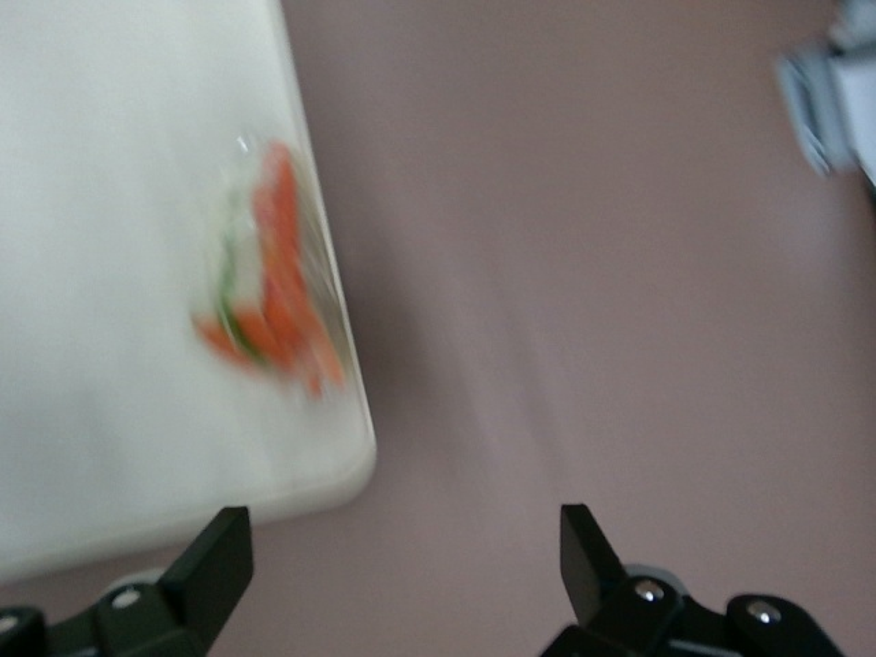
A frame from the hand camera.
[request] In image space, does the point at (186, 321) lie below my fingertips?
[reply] no
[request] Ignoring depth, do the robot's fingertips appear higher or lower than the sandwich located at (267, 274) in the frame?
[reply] lower
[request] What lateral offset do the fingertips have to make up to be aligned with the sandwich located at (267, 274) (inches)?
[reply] 3.4 in to the left
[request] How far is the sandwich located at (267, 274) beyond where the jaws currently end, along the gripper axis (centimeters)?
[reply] 14.1 cm
